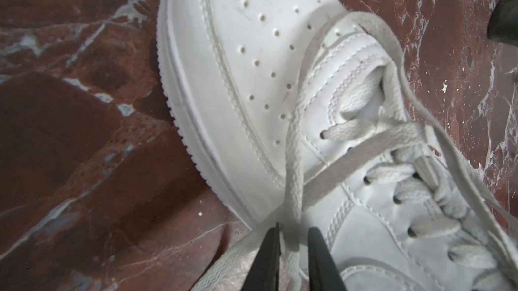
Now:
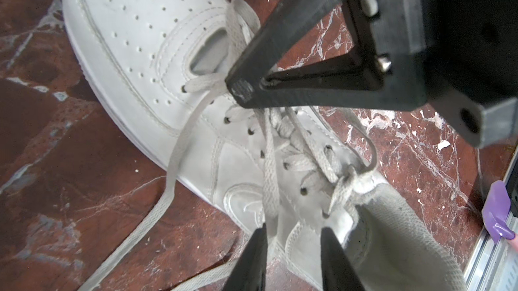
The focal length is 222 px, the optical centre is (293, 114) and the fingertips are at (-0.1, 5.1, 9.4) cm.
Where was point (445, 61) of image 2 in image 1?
out of view
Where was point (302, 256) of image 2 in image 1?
out of view
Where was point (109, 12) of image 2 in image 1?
[241, 21]
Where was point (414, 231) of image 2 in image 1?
out of view
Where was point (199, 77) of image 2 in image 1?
[347, 122]
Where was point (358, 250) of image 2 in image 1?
out of view
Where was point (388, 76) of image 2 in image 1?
out of view
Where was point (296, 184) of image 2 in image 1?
[465, 284]
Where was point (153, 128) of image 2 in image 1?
[259, 174]
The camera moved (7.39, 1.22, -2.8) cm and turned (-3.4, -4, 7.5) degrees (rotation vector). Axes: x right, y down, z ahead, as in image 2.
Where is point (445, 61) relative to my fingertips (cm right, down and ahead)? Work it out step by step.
In image 1: out of view, so can't triangulate
Estimated depth ≈ 7.8 cm
Right of the camera = (x − centre x) × depth ÷ focal length = (445 − 293) × 7.8 ÷ 222 = 5.3 cm
Down from the camera = (y − centre y) × depth ÷ focal length = (61 − 114) × 7.8 ÷ 222 = -1.9 cm
Offset = (right, down, depth) − fingertips = (5.3, -1.9, 7.8) − (-0.1, 5.1, 9.4) = (5.4, -7.0, -1.6) cm
Between the fingers? no
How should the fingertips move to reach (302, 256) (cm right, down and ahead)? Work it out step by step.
In image 1: out of view, so can't triangulate
Estimated depth ≈ 11.5 cm
Right of the camera ≈ 0.4 cm
Down from the camera ≈ 6.9 cm
Offset = (right, down, depth) − fingertips = (0.4, 6.9, 11.5) − (-0.1, 5.1, 9.4) = (0.5, 1.8, 2.1) cm
Between the fingers? no
